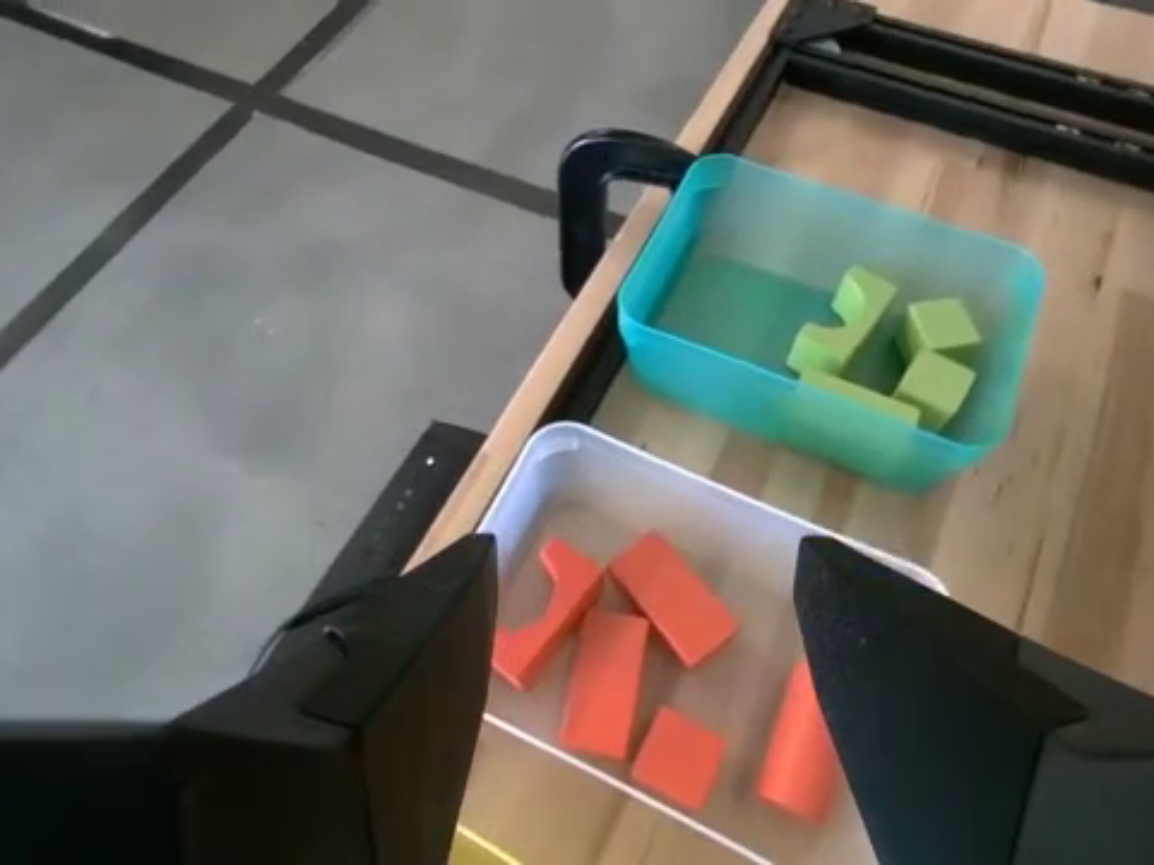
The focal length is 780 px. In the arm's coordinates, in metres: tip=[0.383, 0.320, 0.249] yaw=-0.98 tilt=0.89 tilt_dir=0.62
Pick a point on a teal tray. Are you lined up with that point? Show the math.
Teal tray: pixel (758, 239)
Spot straight below the gripper: (643, 784)
Error right in the image ≈ 0.076 m
Error up in the image ≈ 0.290 m
Image right, in the arm's axes = (cos(yaw), sin(yaw)) = (cos(-0.98), sin(-0.98)) = (0.557, -0.830)
Image up, in the arm's axes = (-sin(yaw), cos(yaw)) = (0.830, 0.557)
Move = error right × image right + error up × image up = 0.076 × (0.557, -0.830) + 0.290 × (0.830, 0.557) = (0.283, 0.098) m
Goal = tip + move = (0.383, 0.320) + (0.283, 0.098) = (0.666, 0.418) m
Length of the move = √(0.283² + 0.098²) = 0.299 m
Lined up (within 0.02 m)? 0.299 ≥ 0.02, so no
